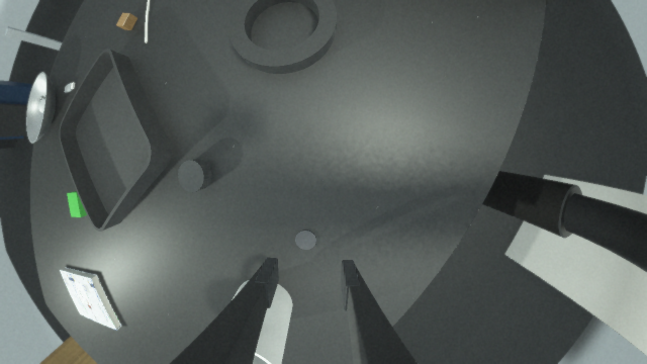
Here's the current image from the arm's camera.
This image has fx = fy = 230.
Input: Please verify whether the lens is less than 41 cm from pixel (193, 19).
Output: Yes
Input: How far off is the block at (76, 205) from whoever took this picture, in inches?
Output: It's roughly 8.0 in from the lens.
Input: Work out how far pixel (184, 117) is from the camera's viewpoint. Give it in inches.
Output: It's 8.8 in away.
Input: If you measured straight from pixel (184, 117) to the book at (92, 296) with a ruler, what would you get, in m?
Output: The distance is about 0.416 m.
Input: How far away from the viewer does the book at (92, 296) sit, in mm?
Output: That's 249 mm.
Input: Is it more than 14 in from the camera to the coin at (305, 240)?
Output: No
